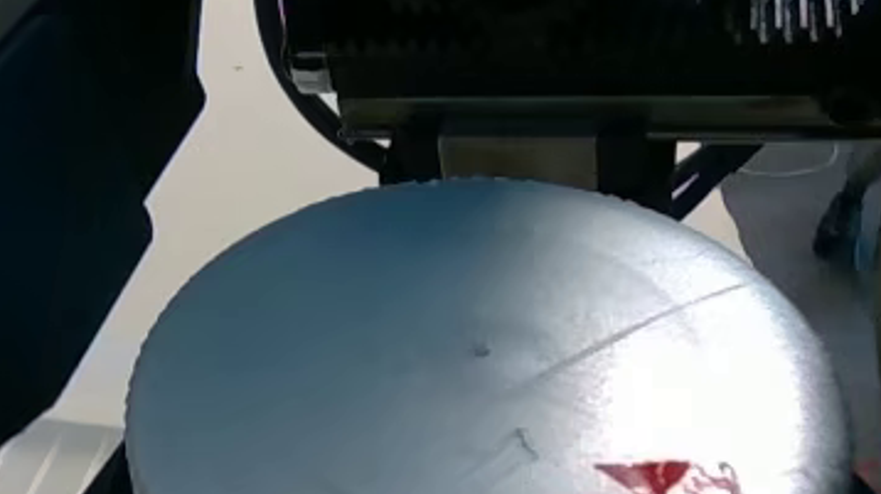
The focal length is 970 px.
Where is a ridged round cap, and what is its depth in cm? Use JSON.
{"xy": [488, 448], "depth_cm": 7.5}
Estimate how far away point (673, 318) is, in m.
0.085
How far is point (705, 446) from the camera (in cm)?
7.5
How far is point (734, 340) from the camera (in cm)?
8.3
